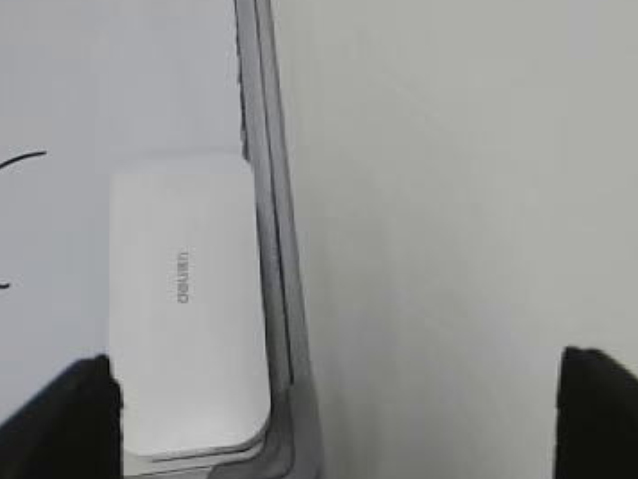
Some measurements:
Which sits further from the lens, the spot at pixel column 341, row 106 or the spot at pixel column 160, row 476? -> The spot at pixel column 341, row 106
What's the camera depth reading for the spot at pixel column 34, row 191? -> ~41.0cm
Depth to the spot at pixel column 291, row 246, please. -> ~38.7cm
